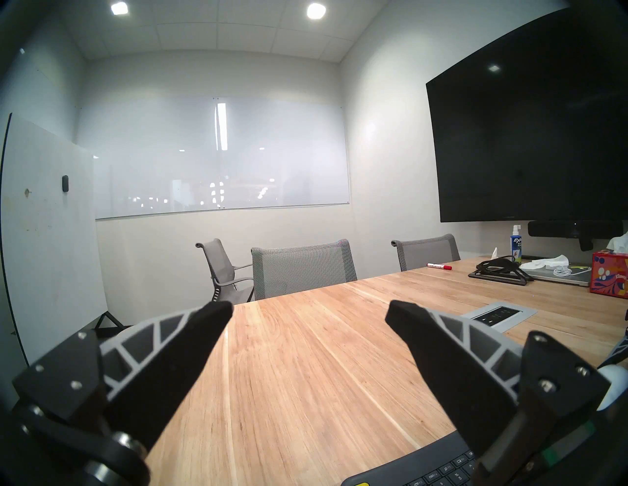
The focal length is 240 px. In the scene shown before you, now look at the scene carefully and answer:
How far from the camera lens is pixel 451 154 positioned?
4.558ft

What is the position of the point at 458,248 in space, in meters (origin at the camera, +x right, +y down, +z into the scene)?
(1.014, 0.051, 1.581)

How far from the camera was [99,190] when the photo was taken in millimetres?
2081

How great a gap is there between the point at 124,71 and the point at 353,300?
3.253 meters

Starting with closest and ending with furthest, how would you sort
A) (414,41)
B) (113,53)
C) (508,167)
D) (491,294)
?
(491,294) < (508,167) < (414,41) < (113,53)

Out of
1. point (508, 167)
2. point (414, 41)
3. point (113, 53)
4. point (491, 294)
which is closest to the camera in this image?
point (491, 294)

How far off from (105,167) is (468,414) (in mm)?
3059

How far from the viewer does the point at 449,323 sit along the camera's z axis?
0.263ft

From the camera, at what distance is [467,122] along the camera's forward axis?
1246 mm

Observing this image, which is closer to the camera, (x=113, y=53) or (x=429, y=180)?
(x=429, y=180)

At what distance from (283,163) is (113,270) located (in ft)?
6.981

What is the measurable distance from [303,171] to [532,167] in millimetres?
2175

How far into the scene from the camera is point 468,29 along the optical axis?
3.862 feet

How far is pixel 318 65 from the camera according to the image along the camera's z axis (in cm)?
274.8

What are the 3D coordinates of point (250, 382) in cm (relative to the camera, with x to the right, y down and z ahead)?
(-10.4, 23.7, 37.8)

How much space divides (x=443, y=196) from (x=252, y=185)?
187.8 centimetres

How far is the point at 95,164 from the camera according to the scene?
2052 millimetres

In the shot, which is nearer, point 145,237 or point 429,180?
point 429,180

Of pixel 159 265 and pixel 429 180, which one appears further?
pixel 159 265

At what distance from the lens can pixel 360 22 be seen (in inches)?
82.75

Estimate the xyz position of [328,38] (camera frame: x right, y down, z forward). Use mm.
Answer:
(174, -2241, 2348)

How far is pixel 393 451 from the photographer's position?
0.737ft
